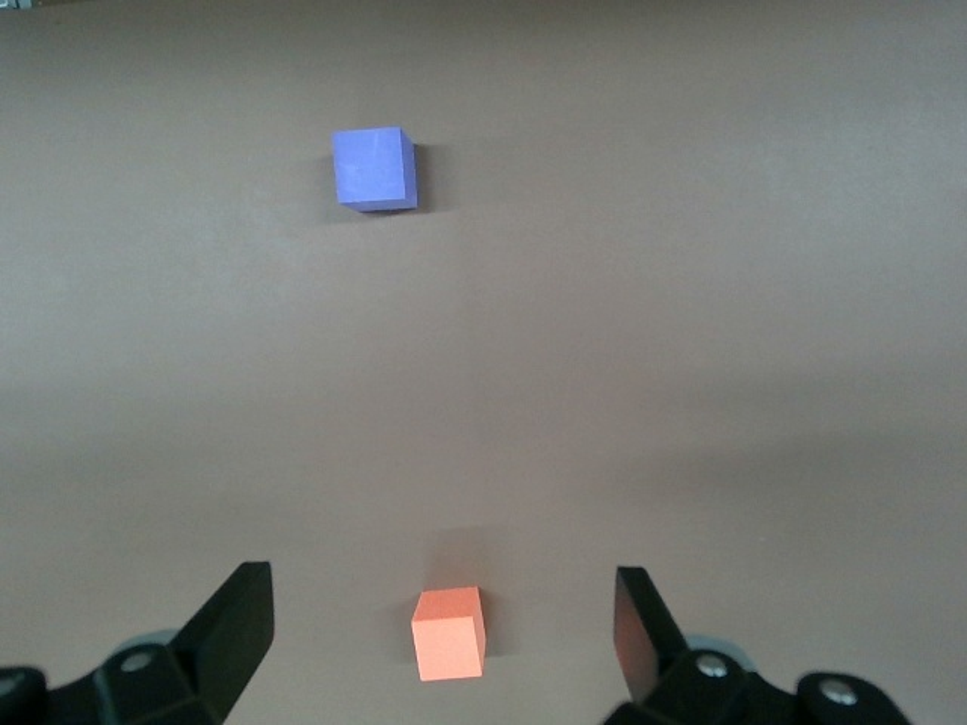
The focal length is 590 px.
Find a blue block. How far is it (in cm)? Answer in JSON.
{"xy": [373, 159], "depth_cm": 49.9}
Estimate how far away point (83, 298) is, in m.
0.587
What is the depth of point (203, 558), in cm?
62.3
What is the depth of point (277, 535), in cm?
61.4
